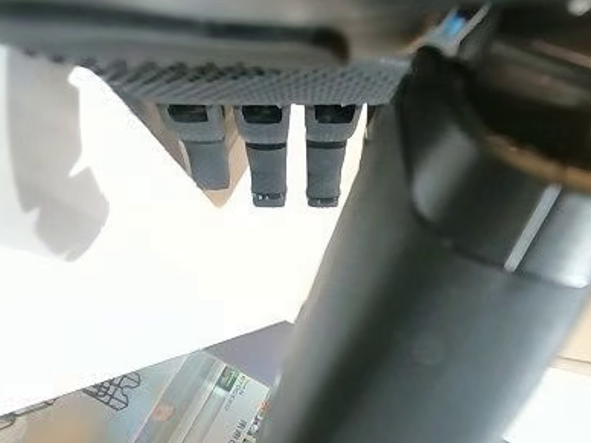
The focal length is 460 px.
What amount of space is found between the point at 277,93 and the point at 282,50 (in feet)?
0.080

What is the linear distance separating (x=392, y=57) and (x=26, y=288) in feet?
0.395

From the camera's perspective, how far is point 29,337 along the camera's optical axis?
14.6 centimetres

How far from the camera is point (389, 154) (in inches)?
2.42

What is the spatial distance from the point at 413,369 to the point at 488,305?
14mm

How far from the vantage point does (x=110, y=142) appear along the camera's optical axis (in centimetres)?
14.5

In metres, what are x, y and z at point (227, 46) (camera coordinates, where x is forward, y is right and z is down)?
(0.067, -0.010, -0.025)

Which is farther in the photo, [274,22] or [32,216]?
[32,216]

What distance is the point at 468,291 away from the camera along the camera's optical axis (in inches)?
2.32

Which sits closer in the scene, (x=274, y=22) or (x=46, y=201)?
(x=274, y=22)

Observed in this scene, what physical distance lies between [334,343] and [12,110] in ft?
0.297

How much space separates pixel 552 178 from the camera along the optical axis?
0.052 meters

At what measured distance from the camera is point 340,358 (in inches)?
2.70

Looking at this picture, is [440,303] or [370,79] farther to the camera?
[370,79]

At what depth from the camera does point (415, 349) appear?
63 mm

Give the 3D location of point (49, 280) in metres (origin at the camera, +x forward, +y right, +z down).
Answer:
(0.143, -0.075, 0.018)

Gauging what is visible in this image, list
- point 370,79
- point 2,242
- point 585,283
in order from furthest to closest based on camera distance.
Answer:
point 2,242
point 370,79
point 585,283

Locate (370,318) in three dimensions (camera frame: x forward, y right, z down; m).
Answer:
(0.064, 0.010, 0.014)

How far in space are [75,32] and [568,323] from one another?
0.080m

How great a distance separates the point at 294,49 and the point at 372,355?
0.148 ft

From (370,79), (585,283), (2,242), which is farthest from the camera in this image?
(2,242)

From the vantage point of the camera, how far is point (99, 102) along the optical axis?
13.5 centimetres

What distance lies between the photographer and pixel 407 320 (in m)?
0.062
